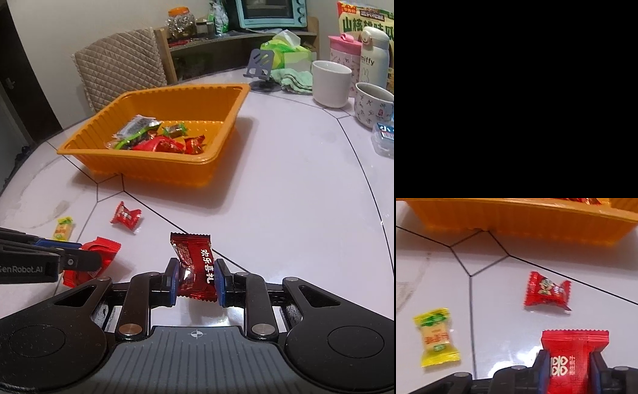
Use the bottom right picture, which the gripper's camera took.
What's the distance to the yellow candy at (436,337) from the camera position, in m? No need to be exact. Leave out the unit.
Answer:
0.20
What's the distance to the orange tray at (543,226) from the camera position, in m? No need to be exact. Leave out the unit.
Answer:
0.25
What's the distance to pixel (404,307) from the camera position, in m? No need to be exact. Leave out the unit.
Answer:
0.23
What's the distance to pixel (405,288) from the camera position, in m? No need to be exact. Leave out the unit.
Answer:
0.24
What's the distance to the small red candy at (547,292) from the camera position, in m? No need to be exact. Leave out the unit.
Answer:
0.22
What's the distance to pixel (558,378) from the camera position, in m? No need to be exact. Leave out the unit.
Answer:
0.14
